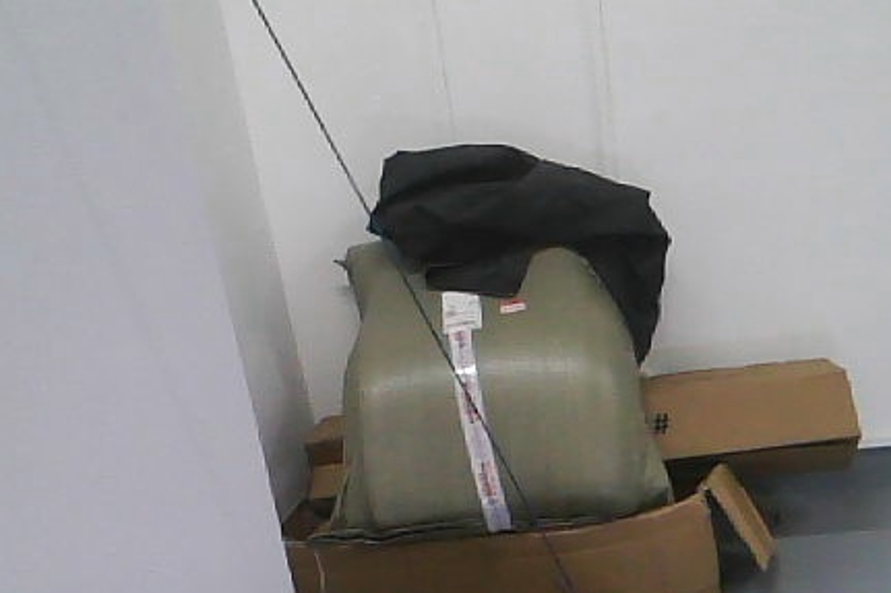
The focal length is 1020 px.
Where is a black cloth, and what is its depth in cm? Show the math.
Position in the image: (519, 201)
Edges: (379, 182), (663, 283)
Size in pixels = sqrt((663 - 379)^2 + (283 - 182)^2) = 301 px
Real size: about 63.1 cm
Depth = focal length * real size / size in pixels = 1020 * 63.1 / 301 = 213.8 cm
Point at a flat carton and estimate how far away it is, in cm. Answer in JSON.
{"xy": [747, 408], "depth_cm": 220.3}
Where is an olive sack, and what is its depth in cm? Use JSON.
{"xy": [499, 389], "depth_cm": 192.4}
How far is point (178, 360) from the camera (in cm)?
129.3
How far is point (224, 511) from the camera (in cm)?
138.6
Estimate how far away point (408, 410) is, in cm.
191.6
